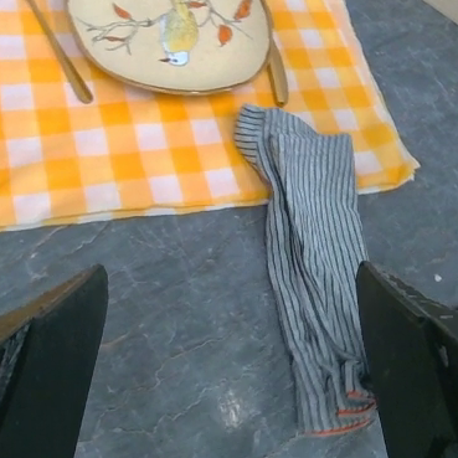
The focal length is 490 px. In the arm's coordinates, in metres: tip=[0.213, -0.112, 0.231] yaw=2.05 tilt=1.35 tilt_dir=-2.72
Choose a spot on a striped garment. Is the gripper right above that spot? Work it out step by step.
Striped garment: at (313, 226)
Spot straight below the gripper: (144, 376)
Error right in the image ≈ 0.124 m
Error up in the image ≈ 0.120 m
Image right, in the arm's axes = (cos(yaw), sin(yaw)) = (cos(2.05), sin(2.05)) = (-0.461, 0.887)
Image up, in the arm's axes = (-sin(yaw), cos(yaw)) = (-0.887, -0.461)
Move = error right · image right + error up · image up = 0.124 · (-0.461, 0.887) + 0.120 · (-0.887, -0.461) = (-0.164, 0.055) m
New position = tip + move = (0.213, -0.112) + (-0.164, 0.055) = (0.049, -0.057) m
Distance to move = √((-0.164)² + 0.055²) = 0.173 m
Lined up (within 0.02 m)? 0.173 ≥ 0.02, so no
